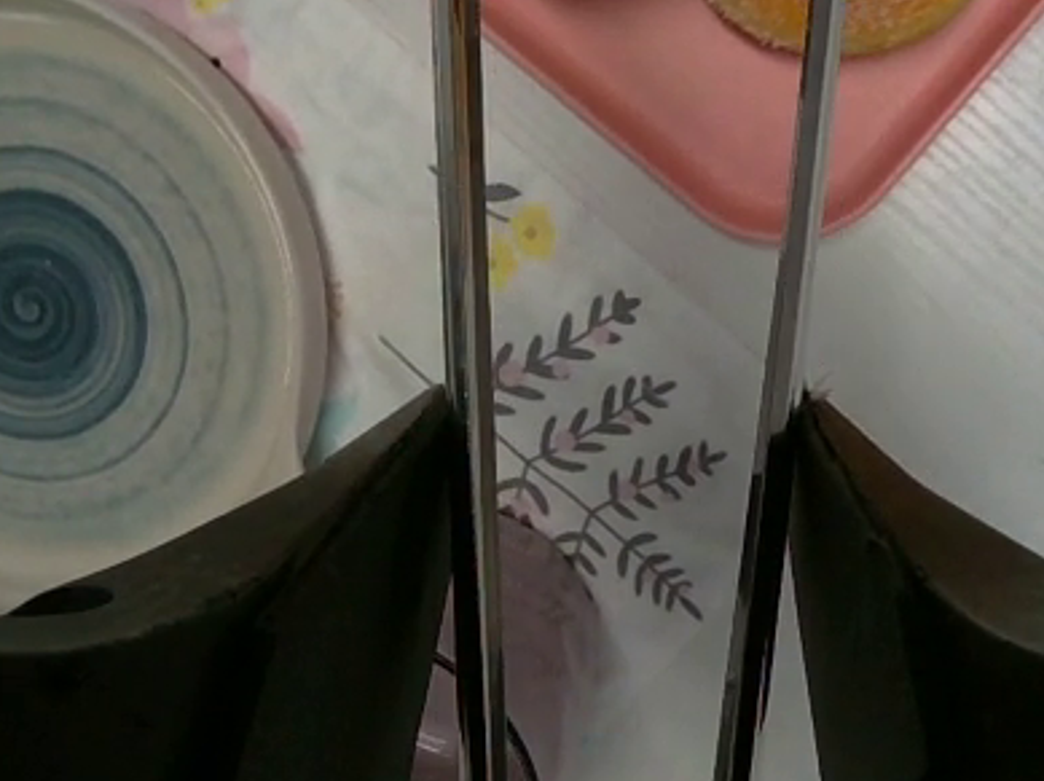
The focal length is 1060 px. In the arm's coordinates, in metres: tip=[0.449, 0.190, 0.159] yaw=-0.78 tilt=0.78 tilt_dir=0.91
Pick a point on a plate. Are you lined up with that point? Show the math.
Plate: pixel (68, 328)
Going straight down, the gripper lands at: (704, 299)
Gap right in the picture ~ -0.184 m
Gap up in the picture ~ -0.012 m
Picture right, in the arm's axes = (cos(yaw), sin(yaw)) = (cos(-0.78), sin(-0.78)) = (0.711, -0.703)
Picture up, in the arm's axes = (-sin(yaw), cos(yaw)) = (0.703, 0.711)
Move = gap right * picture right + gap up * picture up = -0.184 * (0.711, -0.703) + (-0.012) * (0.703, 0.711) = (-0.139, 0.121) m
Goal = tip + move = (0.449, 0.190) + (-0.139, 0.121) = (0.310, 0.311) m
Length of the move = sqrt((-0.139)**2 + 0.121**2) = 0.184 m
Lined up (within 0.02 m)? 0.184 >= 0.02, so no
